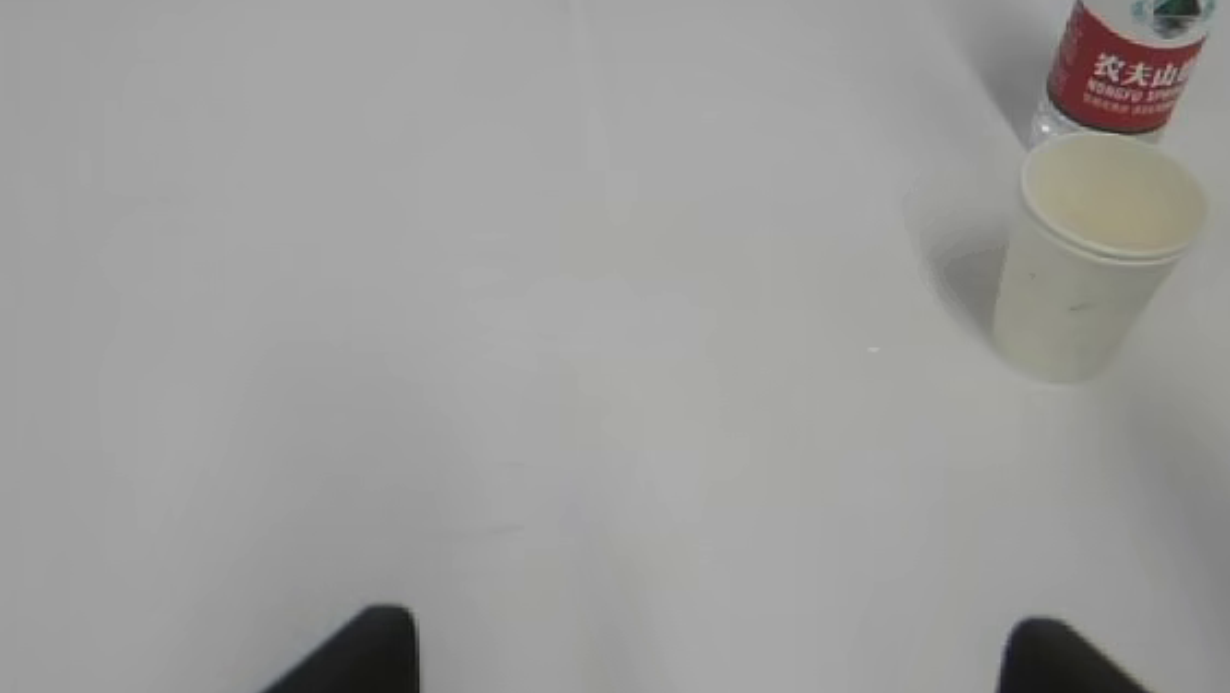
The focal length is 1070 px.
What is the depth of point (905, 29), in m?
0.643
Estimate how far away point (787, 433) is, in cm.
43.0
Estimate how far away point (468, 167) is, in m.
0.544
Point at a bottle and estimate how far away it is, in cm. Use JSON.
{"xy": [1141, 27], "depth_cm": 48.7}
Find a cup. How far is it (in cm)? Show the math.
Pixel: (1091, 254)
Edge pixels: (1075, 382), (1123, 138)
Size in pixels = sqrt((1123 - 1075)**2 + (382 - 138)**2) = 249 px
Real size ~ 10.0 cm
Depth = focal length * real size / size in pixels = 1070 * 10.0 / 249 = 43.0 cm
